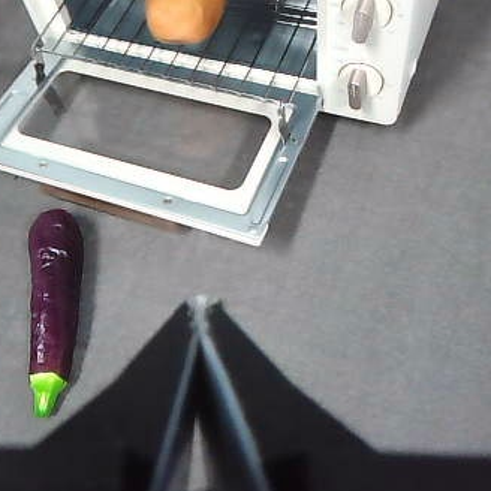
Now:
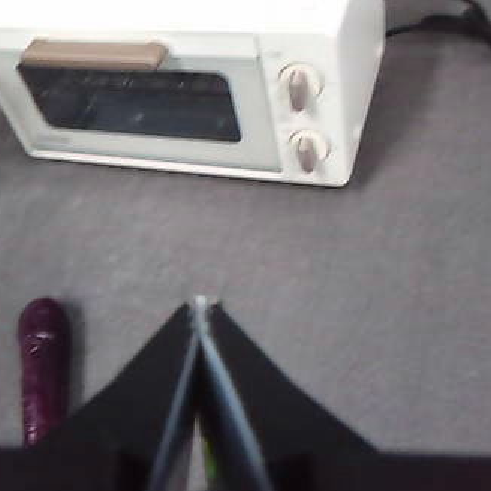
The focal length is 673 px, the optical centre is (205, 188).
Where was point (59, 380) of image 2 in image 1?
[69, 299]
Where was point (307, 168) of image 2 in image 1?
[355, 103]
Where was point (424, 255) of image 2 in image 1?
[466, 209]
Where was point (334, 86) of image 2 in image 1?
[404, 18]
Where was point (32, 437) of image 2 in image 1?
[38, 356]
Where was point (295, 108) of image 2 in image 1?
[356, 37]
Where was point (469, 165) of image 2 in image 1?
out of view
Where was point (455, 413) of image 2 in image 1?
[483, 380]
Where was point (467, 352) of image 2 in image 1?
out of view
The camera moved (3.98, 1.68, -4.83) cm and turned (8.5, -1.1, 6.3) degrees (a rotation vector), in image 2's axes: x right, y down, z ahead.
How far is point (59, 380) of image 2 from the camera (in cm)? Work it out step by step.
In image 1: (69, 299)
Lens distortion: small
With the camera's turn undone = (69, 299) rotated by (-8.5, 1.1, -6.3) degrees = (97, 418)
Shift in x = 97 − 59 = 38 px
Pixels from centre = 97 − 205 = -108 px
Depth = (focal length × move right − pixels from centre × move ahead) ÷ shift = (673 × 3.98 − (-108) × (-4.83)) ÷ 38 = (2678.54 − 521.64) ÷ 38 = 2156.9 ÷ 38 = 56.8 cm
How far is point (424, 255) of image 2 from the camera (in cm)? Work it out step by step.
In image 1: (466, 209)
Lens distortion: small
With the camera's turn undone = (466, 209) rotated by (-8.5, 1.1, -6.3) degrees = (491, 280)
Shift in x = 491 − 424 = 67 px
Pixels from centre = 491 − 205 = 286 px
Depth = (focal length × move right − pixels from centre × move ahead) ÷ shift = (673 × 3.98 − 286 × (-4.83)) ÷ 67 = (2678.54 − (-1381.38)) ÷ 67 = 4059.92 ÷ 67 = 60.6 cm
